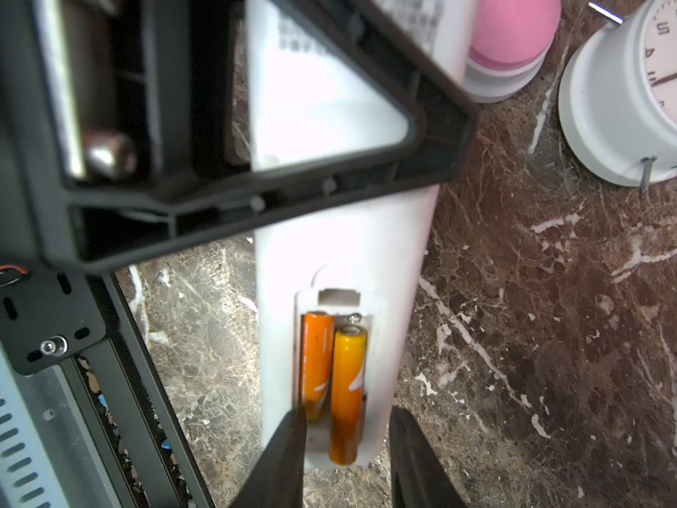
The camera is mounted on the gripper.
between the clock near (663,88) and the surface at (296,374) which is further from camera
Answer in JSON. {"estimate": "clock near (663,88)"}
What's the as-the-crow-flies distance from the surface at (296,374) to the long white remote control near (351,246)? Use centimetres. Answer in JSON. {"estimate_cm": 4.3}
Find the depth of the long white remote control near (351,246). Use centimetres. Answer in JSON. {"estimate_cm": 7.5}
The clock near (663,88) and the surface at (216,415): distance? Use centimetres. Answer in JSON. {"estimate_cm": 36.1}
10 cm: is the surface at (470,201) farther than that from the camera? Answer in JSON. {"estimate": true}
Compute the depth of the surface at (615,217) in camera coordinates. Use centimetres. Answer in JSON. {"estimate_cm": 21.7}
